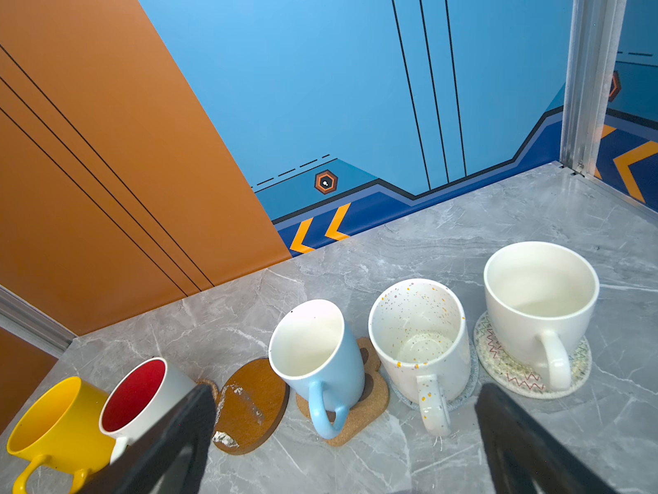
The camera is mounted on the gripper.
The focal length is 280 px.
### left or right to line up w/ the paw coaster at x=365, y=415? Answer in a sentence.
In the photo, the paw coaster at x=365, y=415 is found to the right of the gripper.

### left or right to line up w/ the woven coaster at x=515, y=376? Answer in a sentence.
In the photo, the woven coaster at x=515, y=376 is found to the right of the gripper.

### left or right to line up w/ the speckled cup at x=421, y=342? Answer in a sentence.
In the photo, the speckled cup at x=421, y=342 is found to the right of the gripper.

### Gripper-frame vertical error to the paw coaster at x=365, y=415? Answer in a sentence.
The TCP, moving up or down in the gripper's frame to center on the paw coaster at x=365, y=415, needs to go 21.4 cm down.

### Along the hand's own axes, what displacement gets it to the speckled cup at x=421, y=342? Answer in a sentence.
The TCP reaches the speckled cup at x=421, y=342 after a tool-frame translation of 9.0 cm right, 16.8 cm down and 18.5 cm forward.

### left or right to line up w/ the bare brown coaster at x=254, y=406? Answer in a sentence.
In the photo, the bare brown coaster at x=254, y=406 is found to the left of the gripper.

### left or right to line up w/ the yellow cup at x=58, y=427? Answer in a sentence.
In the photo, the yellow cup at x=58, y=427 is found to the left of the gripper.

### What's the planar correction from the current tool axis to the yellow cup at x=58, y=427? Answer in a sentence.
Aligning the claw with the yellow cup at x=58, y=427 in the tool frame takes 33.3 cm left and 23.7 cm down.

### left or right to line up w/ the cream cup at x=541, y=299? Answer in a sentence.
In the photo, the cream cup at x=541, y=299 is found to the right of the gripper.

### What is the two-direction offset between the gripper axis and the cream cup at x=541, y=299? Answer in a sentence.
The sideways and vertical offset from the gripper's axis to the cream cup at x=541, y=299 is 20.2 cm right and 9.4 cm down.

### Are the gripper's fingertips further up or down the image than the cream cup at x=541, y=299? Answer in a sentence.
The gripper's fingertips are further down in the image.

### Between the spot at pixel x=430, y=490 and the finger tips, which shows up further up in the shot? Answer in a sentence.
The finger tips are further up in the shot.

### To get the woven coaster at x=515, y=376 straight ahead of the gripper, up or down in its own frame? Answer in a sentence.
For pointing at the woven coaster at x=515, y=376, the required vertical shift in the gripper frame is down.

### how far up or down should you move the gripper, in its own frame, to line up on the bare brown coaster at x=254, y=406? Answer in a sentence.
The up/down move of the end effector in its own frame that lines it up with the bare brown coaster at x=254, y=406 is 25.3 cm down.

